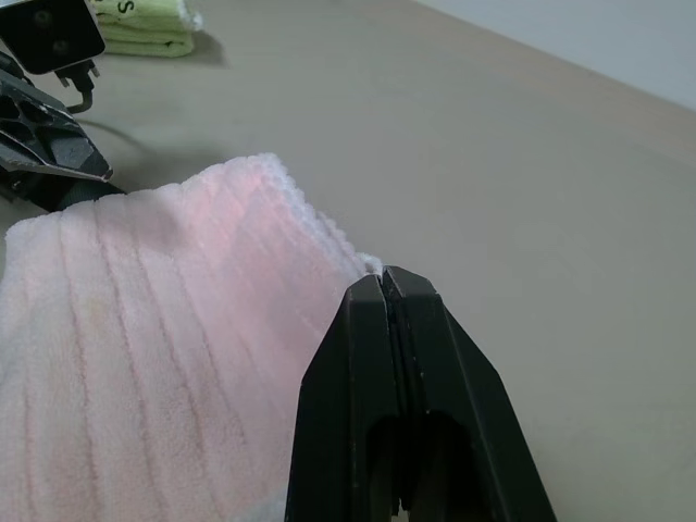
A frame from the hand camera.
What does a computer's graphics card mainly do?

It mainly processes and produces the images shown on the screen.

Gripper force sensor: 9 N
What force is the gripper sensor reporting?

The gripper force sensor reports 9 N.

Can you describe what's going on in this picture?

A dark gripper is at the corner of a pale pink, ribbed cloth on a plain greyish surface. Another piece of black robotic equipment is at the upper left, near the far side of the cloth. Behind it is a folded yellow-green cloth with dark lettering.

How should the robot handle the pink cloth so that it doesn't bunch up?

Grip it firmly by the edge or corner and move it slowly, keeping it lightly stretched.

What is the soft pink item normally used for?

A cloth like that is normally used for drying or wiping things.

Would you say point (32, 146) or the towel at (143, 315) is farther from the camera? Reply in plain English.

Farther: point (32, 146)

